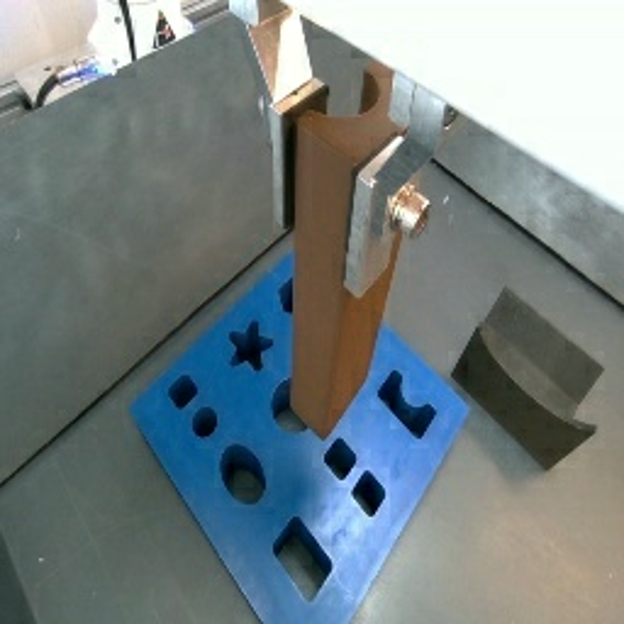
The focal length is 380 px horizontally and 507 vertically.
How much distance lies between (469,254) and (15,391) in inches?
20.99

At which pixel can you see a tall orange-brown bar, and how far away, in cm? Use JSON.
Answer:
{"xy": [330, 293], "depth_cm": 15.9}

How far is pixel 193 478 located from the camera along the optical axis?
12.62 inches

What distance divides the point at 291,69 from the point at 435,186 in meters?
0.513

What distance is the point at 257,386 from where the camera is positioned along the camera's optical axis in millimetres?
363

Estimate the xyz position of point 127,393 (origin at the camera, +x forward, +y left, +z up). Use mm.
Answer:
(406, 189, -63)

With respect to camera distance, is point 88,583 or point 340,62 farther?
point 340,62

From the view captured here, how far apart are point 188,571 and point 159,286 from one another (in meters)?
0.218

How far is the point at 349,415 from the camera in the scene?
355 mm

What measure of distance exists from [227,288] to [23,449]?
0.787 ft

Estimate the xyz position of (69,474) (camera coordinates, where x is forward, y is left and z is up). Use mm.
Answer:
(365, 227, -115)

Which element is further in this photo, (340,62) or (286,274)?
(340,62)

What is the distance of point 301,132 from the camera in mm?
130

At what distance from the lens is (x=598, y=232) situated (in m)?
0.500

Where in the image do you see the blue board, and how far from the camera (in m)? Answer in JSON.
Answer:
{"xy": [232, 500], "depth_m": 0.314}

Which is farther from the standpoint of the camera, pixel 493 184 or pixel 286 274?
pixel 493 184

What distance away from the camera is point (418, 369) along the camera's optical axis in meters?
0.381

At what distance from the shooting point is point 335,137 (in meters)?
0.124

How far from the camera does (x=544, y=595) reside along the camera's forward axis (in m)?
0.339
